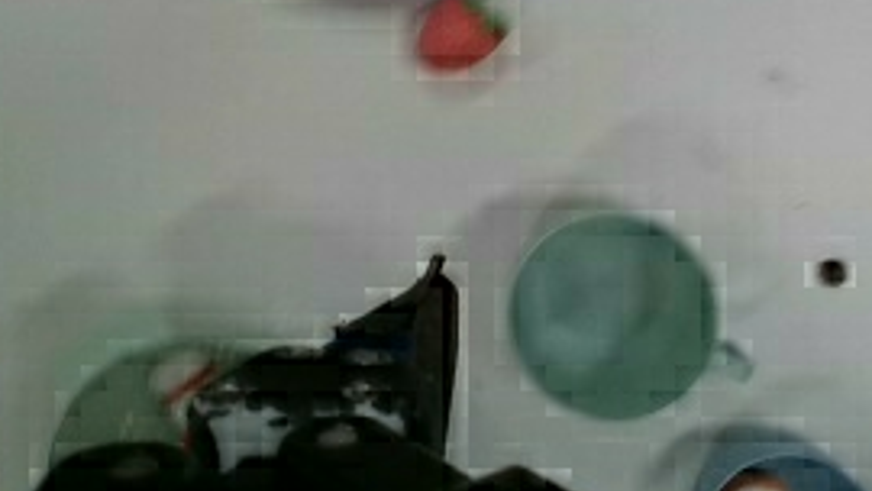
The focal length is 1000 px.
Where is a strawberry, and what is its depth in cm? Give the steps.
Position in the image: (463, 30)
Endpoints: (433, 66), (480, 8)
Apparent span = √((480 - 433)² + (66 - 8)²) = 75 px
True span ≈ 4.5 cm
Distance = focal length × true span / apparent span = 1000 × 4.5 / 75 = 60.0 cm
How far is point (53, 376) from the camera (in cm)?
61.1
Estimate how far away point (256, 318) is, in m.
0.60
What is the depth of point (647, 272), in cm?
60.2
